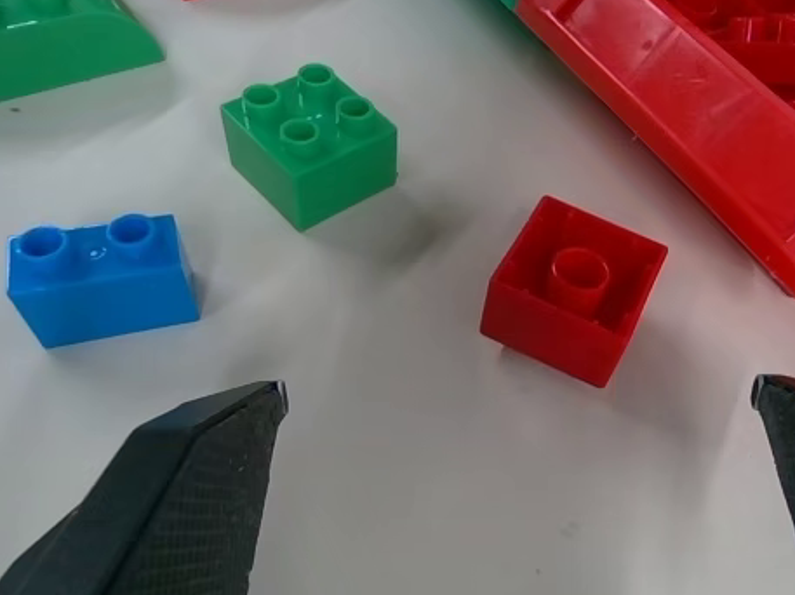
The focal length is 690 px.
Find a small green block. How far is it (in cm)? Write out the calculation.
Pixel: (310, 141)
Edge pixels: (244, 175), (374, 108)
Size in pixels = √((374 - 244)² + (175 - 108)²) = 146 px
Actual size ≈ 3.8 cm
Distance from the camera = focal length × actual size / size in pixels = 690 × 3.8 / 146 = 18.0 cm
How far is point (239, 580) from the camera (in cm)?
8.3
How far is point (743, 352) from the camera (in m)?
0.169
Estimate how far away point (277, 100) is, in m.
0.170
